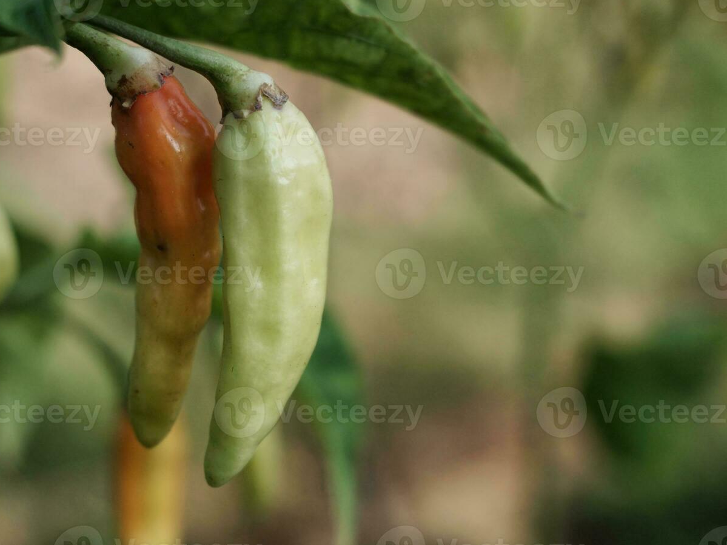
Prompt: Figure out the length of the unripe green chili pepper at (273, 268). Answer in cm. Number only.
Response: 4.2

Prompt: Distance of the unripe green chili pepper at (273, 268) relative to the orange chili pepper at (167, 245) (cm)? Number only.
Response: 1.2

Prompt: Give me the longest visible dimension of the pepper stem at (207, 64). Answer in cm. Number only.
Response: 2.2

